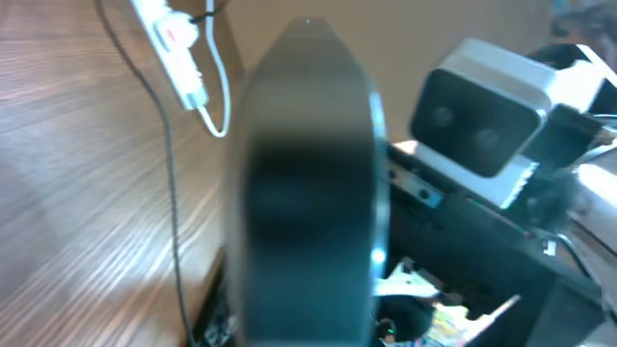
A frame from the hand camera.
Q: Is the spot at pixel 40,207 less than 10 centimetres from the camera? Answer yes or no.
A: No
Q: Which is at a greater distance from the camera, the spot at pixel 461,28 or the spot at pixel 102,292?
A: The spot at pixel 461,28
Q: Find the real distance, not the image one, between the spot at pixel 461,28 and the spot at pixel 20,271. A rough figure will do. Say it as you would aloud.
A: Ninety-two centimetres
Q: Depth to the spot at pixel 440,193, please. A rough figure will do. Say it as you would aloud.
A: Fifteen centimetres
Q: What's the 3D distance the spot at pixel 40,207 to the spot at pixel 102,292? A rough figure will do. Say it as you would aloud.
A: Eleven centimetres
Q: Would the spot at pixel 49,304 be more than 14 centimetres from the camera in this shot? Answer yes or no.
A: Yes
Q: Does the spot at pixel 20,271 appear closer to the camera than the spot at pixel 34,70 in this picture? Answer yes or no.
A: Yes
